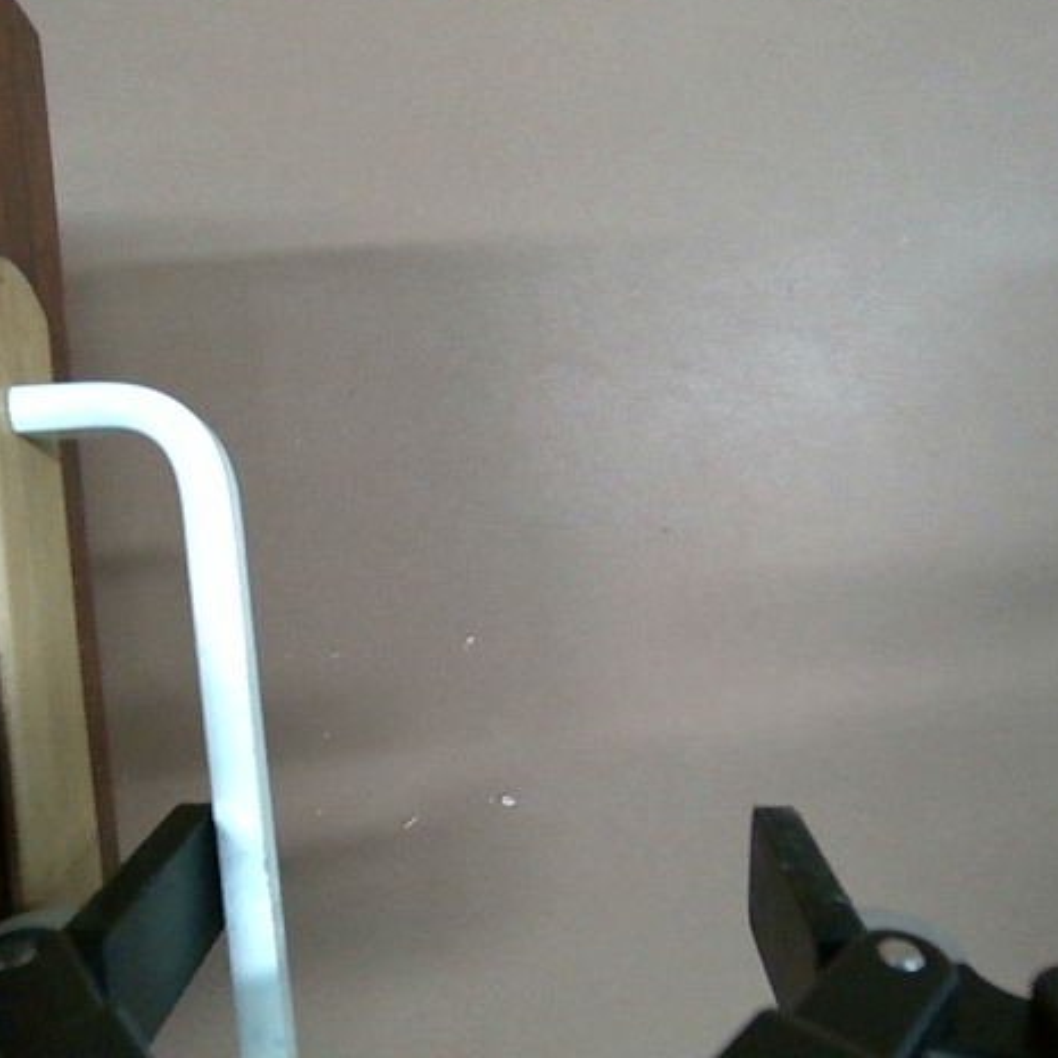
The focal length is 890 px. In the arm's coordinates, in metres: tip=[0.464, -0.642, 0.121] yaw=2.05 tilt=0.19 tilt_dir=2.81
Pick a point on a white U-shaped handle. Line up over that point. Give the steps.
White U-shaped handle: pixel (55, 410)
Going straight down, the gripper lands at: (462, 726)
Error right in the image ≈ -0.069 m
Error up in the image ≈ 0.079 m
Image right, in the arm's axes = (cos(yaw), sin(yaw)) = (cos(2.05), sin(2.05)) = (-0.461, 0.887)
Image up, in the arm's axes = (-sin(yaw), cos(yaw)) = (-0.887, -0.461)
Move = error right × image right + error up × image up = -0.069 × (-0.461, 0.887) + 0.079 × (-0.887, -0.461) = (-0.038, -0.098) m
Target = tip + move = (0.464, -0.642) + (-0.038, -0.098) = (0.426, -0.740) m
Distance to move = √((-0.038)² + (-0.098)²) = 0.105 m
Lined up before the move (within 0.02 m)? 0.105 ≥ 0.02, so no
